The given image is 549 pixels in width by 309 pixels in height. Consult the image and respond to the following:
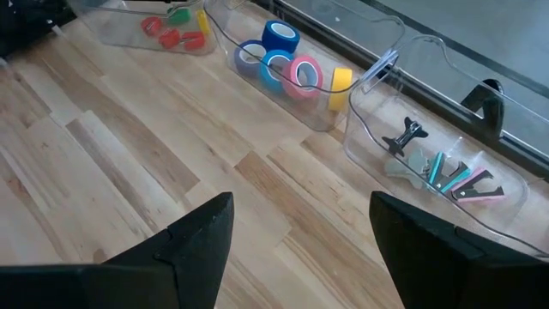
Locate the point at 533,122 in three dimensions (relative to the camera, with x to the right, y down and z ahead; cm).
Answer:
(35.9, -4.6, 39.0)

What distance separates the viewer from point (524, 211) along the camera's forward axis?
1.183ft

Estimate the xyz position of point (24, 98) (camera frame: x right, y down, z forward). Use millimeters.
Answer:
(-426, -95, 463)

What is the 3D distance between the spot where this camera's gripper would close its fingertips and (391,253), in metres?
0.035

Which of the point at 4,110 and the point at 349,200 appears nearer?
the point at 349,200

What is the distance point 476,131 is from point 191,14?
0.505m

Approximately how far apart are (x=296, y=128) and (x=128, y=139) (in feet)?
0.843

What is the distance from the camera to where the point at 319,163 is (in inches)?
15.75

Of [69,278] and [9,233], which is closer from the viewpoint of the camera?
[69,278]

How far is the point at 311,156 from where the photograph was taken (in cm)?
40.5

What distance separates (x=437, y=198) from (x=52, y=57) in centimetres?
68.2

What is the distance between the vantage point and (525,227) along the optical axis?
0.352 metres

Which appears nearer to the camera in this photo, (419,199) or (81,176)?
(419,199)

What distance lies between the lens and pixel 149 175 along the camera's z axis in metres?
0.396

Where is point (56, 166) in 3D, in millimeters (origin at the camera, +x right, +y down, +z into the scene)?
(-326, 18, 405)

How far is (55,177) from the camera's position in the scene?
0.398 m

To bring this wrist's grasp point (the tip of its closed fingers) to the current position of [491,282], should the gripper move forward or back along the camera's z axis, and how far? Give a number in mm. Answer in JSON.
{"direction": "back", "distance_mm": 55}

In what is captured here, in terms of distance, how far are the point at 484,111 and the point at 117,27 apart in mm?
653

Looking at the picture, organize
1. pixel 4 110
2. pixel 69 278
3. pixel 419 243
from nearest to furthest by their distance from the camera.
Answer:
pixel 69 278 < pixel 419 243 < pixel 4 110

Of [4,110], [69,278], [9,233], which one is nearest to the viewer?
[69,278]

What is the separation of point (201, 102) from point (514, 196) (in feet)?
1.540

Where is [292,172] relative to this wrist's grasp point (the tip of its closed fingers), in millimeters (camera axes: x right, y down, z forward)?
(8, 7, 285)

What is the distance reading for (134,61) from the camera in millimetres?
497

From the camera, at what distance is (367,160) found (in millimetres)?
400

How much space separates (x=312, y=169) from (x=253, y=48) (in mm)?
232

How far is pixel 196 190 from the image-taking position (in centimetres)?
38.5

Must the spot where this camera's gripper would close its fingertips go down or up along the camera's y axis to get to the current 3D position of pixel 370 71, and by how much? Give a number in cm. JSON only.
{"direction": "up", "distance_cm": 12.0}
